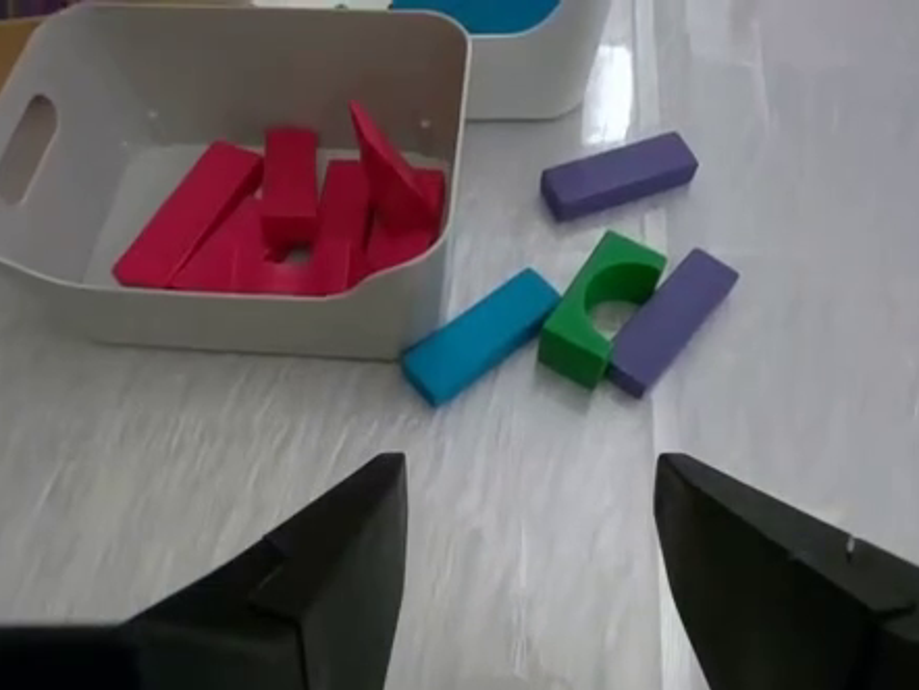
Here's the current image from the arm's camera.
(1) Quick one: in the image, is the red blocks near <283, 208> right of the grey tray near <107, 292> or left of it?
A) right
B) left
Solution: A
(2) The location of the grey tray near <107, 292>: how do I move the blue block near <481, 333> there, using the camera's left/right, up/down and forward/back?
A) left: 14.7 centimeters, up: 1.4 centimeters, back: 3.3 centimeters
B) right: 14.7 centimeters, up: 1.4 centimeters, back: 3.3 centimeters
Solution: A
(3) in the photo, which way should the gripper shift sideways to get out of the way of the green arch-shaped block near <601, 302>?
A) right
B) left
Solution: B
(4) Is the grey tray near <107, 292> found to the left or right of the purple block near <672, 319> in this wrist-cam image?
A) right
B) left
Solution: B
